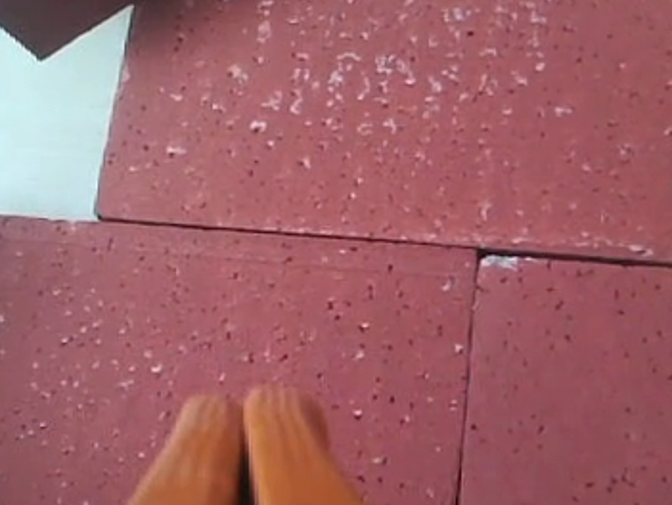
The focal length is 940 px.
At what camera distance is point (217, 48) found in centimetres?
31.6

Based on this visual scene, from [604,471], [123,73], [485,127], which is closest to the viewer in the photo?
[604,471]

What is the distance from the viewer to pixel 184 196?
1.004ft

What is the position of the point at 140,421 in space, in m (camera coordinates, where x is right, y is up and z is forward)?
(-0.060, -0.052, 0.290)

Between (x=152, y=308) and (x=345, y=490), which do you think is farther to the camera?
(x=152, y=308)

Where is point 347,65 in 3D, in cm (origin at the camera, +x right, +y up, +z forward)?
(0.4, 6.0, 30.2)

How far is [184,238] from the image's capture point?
0.301m

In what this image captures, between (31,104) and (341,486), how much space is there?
32.2cm

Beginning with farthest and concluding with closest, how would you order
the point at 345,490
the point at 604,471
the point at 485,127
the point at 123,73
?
the point at 123,73 > the point at 485,127 > the point at 604,471 > the point at 345,490

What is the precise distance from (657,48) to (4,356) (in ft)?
0.735

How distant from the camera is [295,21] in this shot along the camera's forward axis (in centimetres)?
31.0

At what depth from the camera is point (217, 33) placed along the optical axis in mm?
317

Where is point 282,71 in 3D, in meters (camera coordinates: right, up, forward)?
(-0.018, 0.060, 0.307)

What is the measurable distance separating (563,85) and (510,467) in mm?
111

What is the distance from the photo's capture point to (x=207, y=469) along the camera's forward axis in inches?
3.70

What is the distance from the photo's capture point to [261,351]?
286 millimetres

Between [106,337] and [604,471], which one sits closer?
[604,471]

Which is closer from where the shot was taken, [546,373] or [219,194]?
[546,373]

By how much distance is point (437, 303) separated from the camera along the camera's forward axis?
27.7cm

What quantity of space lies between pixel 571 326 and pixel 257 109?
0.389 ft

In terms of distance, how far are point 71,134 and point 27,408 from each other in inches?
4.72

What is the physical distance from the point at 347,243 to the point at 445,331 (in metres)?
0.039

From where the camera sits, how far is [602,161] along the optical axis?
275mm
